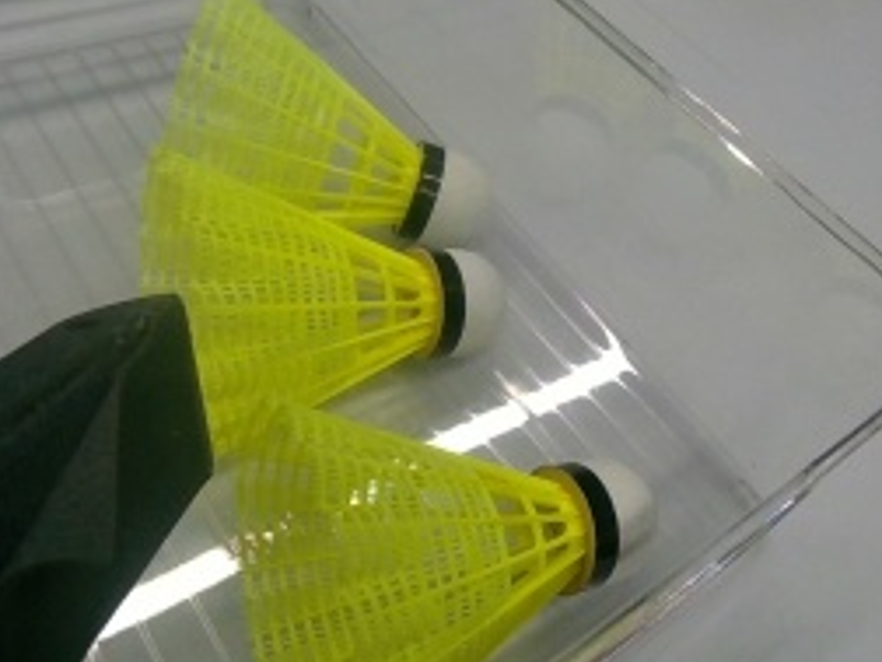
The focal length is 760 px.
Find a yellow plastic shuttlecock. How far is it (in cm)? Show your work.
Position in the image: (274, 120)
Opposite edges: (186, 54), (480, 201)
Size in pixels = √((480 − 186)² + (201 − 54)²) = 329 px
True size ≈ 7.6 cm
Distance from the camera = focal length × true size ÷ size in pixels = 760 × 7.6 ÷ 329 = 17.6 cm
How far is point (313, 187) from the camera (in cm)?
18.3
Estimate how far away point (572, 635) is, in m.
0.166
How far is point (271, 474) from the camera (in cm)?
14.7
